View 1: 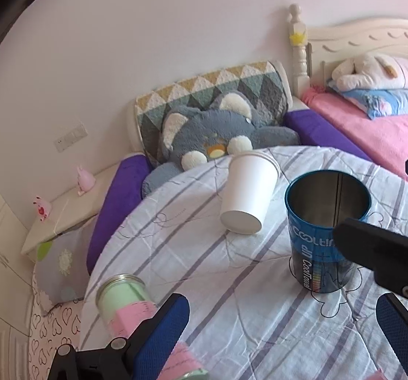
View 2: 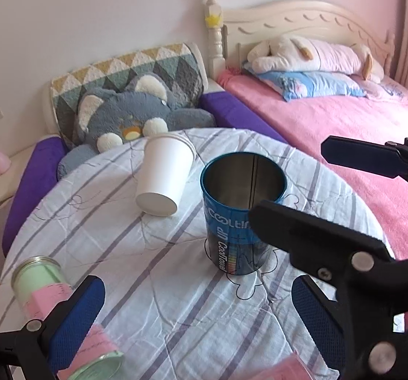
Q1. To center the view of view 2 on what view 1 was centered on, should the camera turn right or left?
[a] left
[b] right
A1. [a]

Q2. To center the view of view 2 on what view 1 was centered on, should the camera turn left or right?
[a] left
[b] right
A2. [a]

